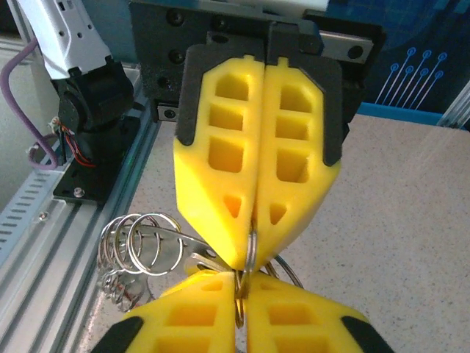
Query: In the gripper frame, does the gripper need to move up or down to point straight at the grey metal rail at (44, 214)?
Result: You'd move down.
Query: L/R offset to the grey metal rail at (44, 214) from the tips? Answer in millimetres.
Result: 250 mm left.
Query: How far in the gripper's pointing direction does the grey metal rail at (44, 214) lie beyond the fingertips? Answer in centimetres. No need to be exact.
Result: About 24 cm, forward only.
